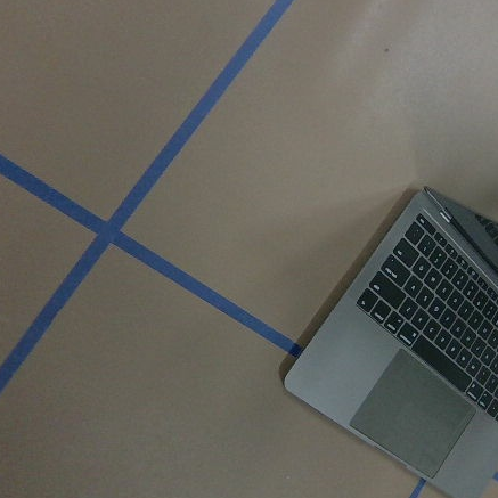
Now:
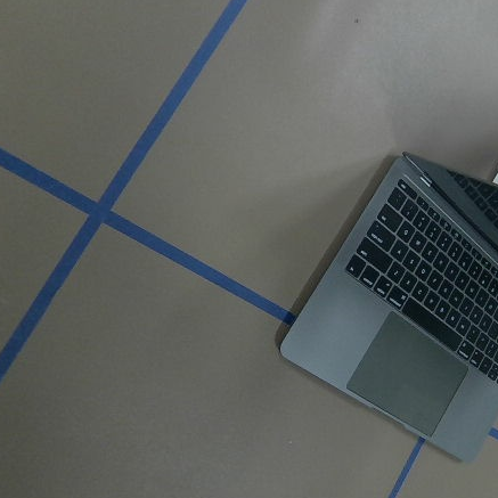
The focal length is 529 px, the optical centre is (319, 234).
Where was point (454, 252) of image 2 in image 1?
[469, 290]
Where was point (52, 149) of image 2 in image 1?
[66, 166]
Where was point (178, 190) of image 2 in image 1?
[191, 214]
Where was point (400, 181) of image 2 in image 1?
[419, 216]
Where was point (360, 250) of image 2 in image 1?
[373, 284]
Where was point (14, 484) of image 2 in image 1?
out of view
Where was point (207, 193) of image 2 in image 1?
[221, 218]
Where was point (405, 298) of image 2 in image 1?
[416, 335]
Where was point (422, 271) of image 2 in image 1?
[435, 309]
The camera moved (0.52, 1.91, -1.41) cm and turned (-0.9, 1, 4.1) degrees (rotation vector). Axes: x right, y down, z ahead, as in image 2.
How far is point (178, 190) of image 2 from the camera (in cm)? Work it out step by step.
In image 1: (191, 214)
Lens distortion: small
Without the rotation = (191, 214) rotated by (0.9, -1, -4.1) degrees = (180, 215)
Disparity in y = 215 - 190 = 25 px
Pixels from centre = 215 - 234 = -19 px
Depth = (focal length * move down - pixels from centre * move ahead) / disparity = (529 * 1.91 - (-19) * (-1.41)) / 25 = (1010.39 - 26.79) / 25 = 983.6 / 25 = 39.3 cm
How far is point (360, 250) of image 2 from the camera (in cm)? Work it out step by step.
In image 1: (373, 284)
Lens distortion: small
Without the rotation = (373, 284) rotated by (0.9, -1, -4.1) degrees = (367, 272)
Disparity in y = 272 - 250 = 22 px
Pixels from centre = 272 - 234 = 38 px
Depth = (focal length * move down - pixels from centre * move ahead) / disparity = (529 * 1.91 - 38 * (-1.41)) / 22 = (1010.39 - (-53.58)) / 22 = 1063.97 / 22 = 48.4 cm
